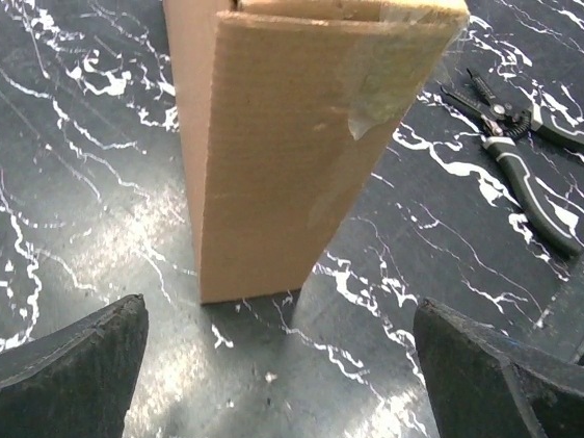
**Question:** How far in front of the end effector tip, along its axis, is the box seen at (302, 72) (millimeters)? No need to be exact.
**Answer:** 28 mm

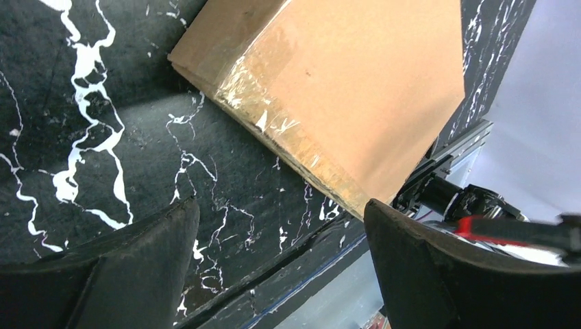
**Question:** How far in front of the end effector tip, along its axis, is the box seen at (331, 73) (millimeters)? No need to be exact.
**Answer:** 69 mm

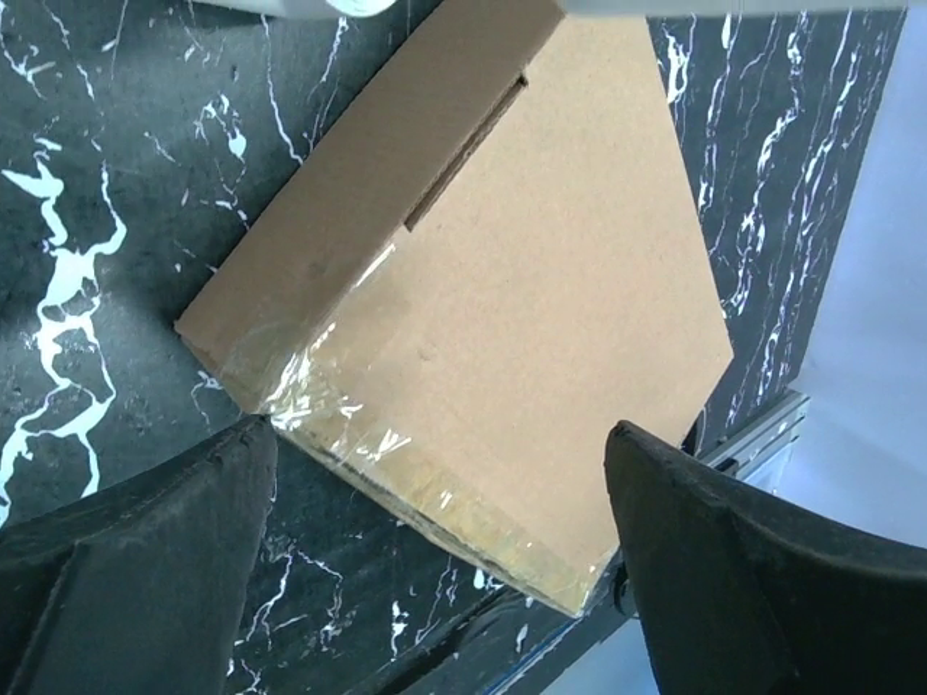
**Question:** How far in front of the end effector tip, along its axis, is the box seen at (456, 307) (millimeters)? No need to be exact.
**Answer:** 55 mm

